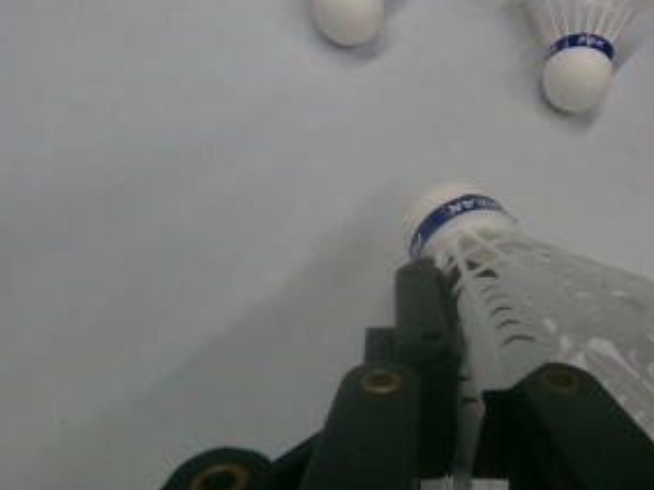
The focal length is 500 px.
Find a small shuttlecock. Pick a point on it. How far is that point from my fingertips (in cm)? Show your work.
Where the fingertips would meet: at (439, 299), depth ≈ 11.2 cm
Small shuttlecock: at (354, 19), depth ≈ 17.6 cm
Ahead = object depth - fingertip depth = 17.6 - 11.2 = 6.4 cm
Right of the fingertips ≈ -2.4 cm
Down from the fingertips ≈ -9.5 cm
Total distance = sqrt(ahead^2 + right^2 + down^2) = sqrt(6.4^2 + (-2.4)^2 + (-9.5)^2) = 11.7 cm
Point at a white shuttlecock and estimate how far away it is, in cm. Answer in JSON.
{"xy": [581, 19], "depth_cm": 19.0}
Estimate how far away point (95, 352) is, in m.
0.11
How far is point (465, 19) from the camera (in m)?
0.22
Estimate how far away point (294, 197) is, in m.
0.15
